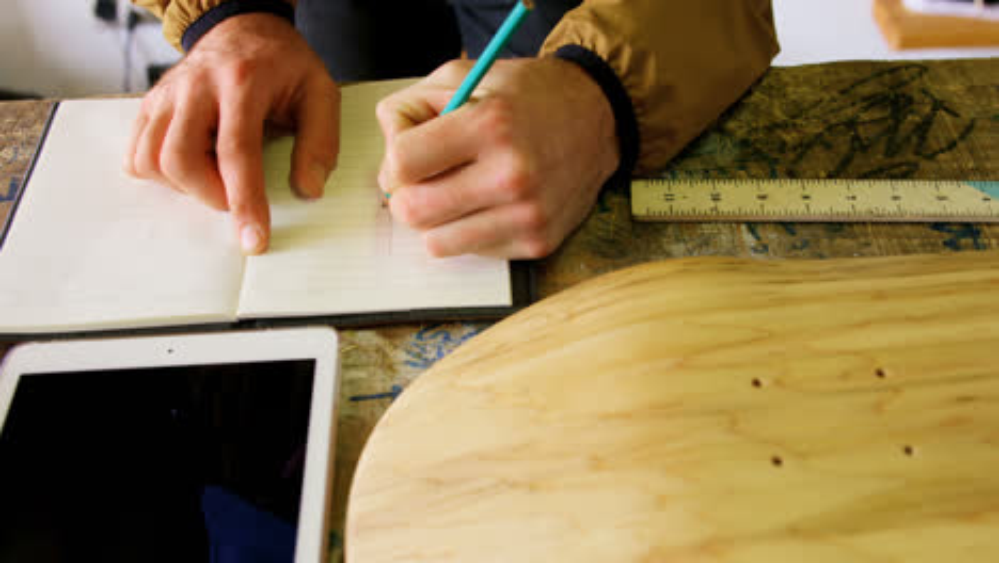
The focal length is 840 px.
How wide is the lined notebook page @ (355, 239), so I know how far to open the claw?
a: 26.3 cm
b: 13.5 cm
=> b
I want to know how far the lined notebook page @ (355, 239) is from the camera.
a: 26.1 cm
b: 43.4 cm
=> b
